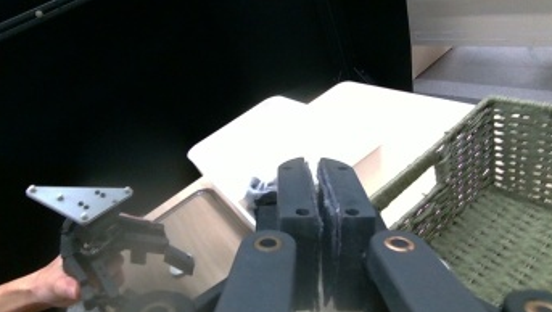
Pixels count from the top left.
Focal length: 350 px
Pixel [198, 235] nearer to the lens than pixel [192, 131]? Yes.
What's the z-distance of pixel [78, 156] from the camera? Answer in a sentence. Pixel [78, 156] appears at a camera distance of 125.5 centimetres.
how about pixel [12, 221], is it farther than 55 centimetres from the camera Yes.
Could you work out the distance between pixel [78, 156] and pixel [23, 280]? Answer in a sentence. From pixel [78, 156] to pixel [23, 280] it is 94.5 centimetres.
Would you say pixel [23, 280] lies more than 20 centimetres from where the camera is? Yes.
